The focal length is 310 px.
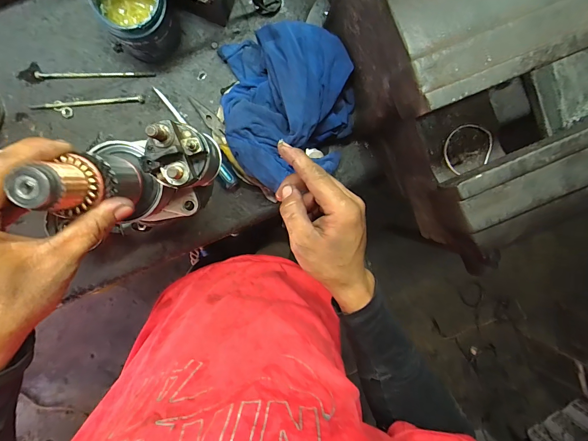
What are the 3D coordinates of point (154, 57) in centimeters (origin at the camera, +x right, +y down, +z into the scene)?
(-21.1, -24.8, 46.6)

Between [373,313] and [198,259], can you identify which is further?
[198,259]

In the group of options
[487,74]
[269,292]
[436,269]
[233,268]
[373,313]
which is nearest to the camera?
[487,74]

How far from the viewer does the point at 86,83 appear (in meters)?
0.476

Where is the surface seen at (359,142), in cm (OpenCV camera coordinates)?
(11.0, -13.2, 53.4)

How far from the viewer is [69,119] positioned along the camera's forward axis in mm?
480

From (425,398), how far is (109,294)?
1354 mm

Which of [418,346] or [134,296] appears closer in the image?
[134,296]

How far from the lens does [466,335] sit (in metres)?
1.586

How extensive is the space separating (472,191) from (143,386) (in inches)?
13.30

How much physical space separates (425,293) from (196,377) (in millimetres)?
1442

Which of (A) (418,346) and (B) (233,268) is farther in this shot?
(A) (418,346)

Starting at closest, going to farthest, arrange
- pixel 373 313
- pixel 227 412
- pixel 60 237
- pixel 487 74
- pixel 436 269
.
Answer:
pixel 60 237 → pixel 227 412 → pixel 487 74 → pixel 373 313 → pixel 436 269

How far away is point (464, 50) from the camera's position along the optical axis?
265 millimetres

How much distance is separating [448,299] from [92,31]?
1631mm

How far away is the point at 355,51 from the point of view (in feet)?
1.374

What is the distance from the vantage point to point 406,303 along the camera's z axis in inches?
60.20

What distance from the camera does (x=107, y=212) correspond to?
23.2cm

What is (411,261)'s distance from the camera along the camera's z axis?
147.1 cm

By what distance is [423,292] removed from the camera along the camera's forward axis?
151.4 cm

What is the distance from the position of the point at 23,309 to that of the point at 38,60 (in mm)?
457

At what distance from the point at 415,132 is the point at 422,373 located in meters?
0.276

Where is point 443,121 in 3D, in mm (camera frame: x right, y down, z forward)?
(184, -122, 389)
